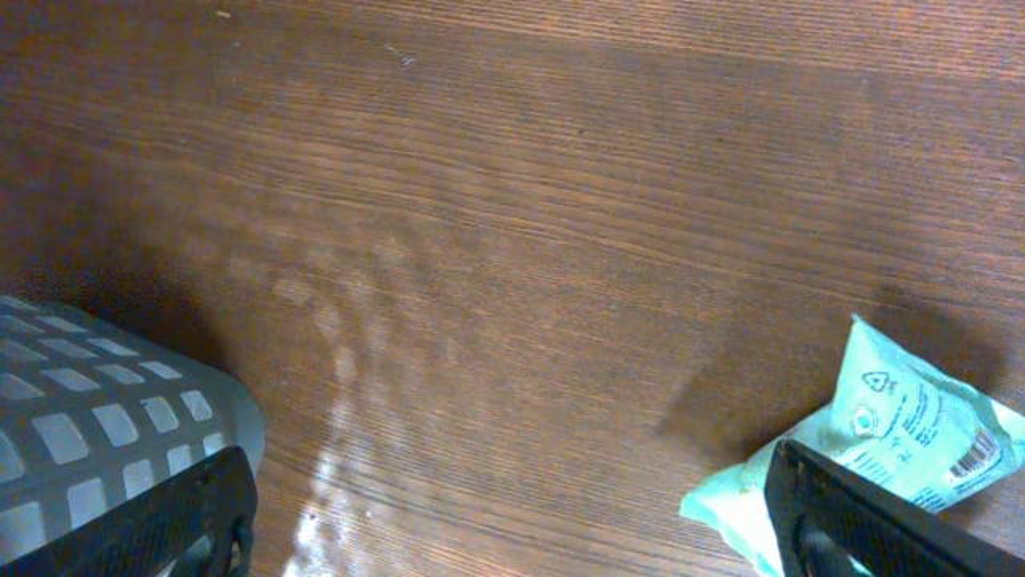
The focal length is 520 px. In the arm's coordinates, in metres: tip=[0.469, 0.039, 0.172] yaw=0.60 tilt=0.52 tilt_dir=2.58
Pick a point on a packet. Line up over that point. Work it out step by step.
Packet: at (908, 427)
Going straight down, the gripper lands at: (588, 360)
Offset right in the picture ≈ 0.128 m
Offset up in the picture ≈ -0.018 m
Picture right, in the arm's axes = (cos(yaw), sin(yaw)) = (cos(0.60), sin(0.60)) = (0.825, 0.565)
Picture up, in the arm's axes = (-sin(yaw), cos(yaw)) = (-0.565, 0.825)
Move = offset right · picture right + offset up · picture up = 0.128 · (0.825, 0.565) + (-0.018) · (-0.565, 0.825) = (0.116, 0.057) m
Target = tip + move = (0.469, 0.039) + (0.116, 0.057) = (0.585, 0.096) m
Length of the move = √(0.116² + 0.057²) = 0.129 m
Already lined up (within 0.02 m)? 0.129 ≥ 0.02, so no
